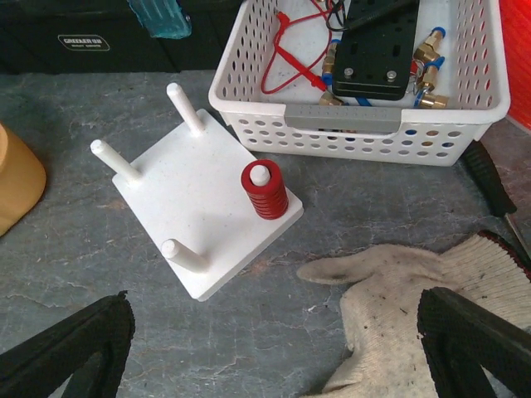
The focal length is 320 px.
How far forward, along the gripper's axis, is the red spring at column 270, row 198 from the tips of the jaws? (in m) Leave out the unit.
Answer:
0.139
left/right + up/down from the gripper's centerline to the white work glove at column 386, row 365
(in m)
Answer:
0.073 right, then 0.107 down
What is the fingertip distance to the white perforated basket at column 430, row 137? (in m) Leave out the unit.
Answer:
0.204
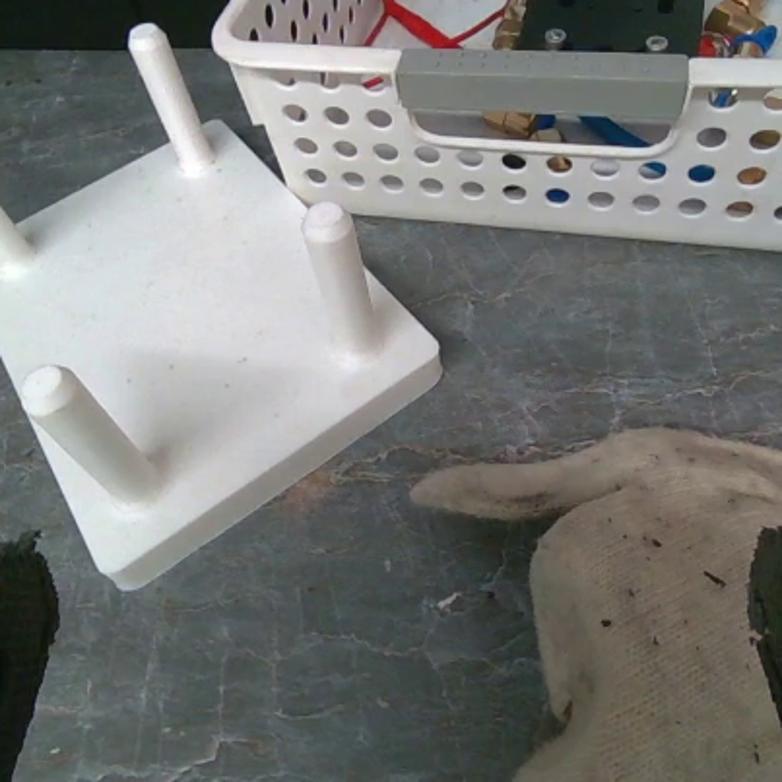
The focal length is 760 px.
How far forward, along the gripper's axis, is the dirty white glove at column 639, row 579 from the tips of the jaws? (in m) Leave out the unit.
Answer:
0.051
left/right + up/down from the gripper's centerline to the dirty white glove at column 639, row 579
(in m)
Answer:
0.056 right, then 0.053 down
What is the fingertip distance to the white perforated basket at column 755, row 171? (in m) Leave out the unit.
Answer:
0.197
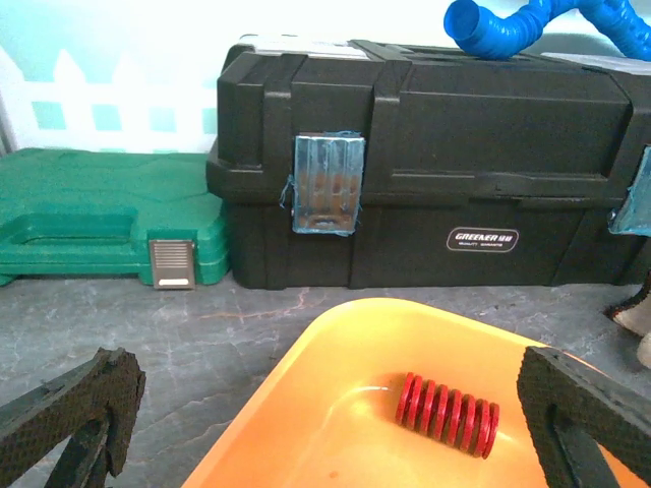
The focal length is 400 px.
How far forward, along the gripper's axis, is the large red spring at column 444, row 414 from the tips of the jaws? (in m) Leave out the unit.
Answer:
0.088
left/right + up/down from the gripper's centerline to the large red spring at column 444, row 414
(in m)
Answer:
0.061 right, then 0.107 down
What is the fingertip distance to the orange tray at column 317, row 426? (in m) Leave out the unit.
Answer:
0.151
